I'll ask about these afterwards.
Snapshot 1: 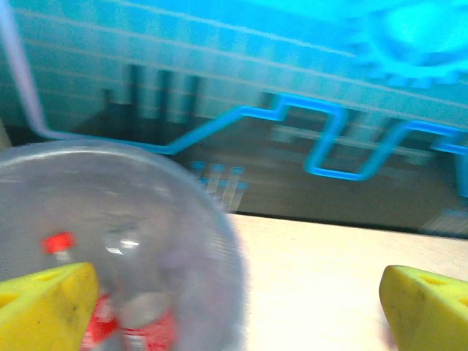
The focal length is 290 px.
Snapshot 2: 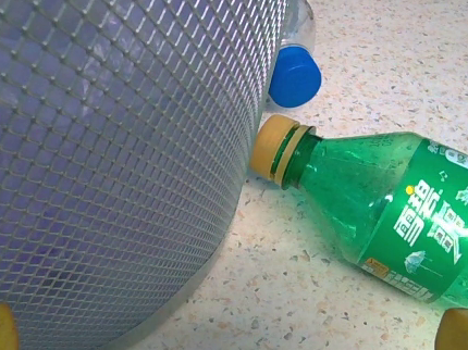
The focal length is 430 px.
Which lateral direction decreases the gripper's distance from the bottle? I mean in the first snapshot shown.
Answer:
left
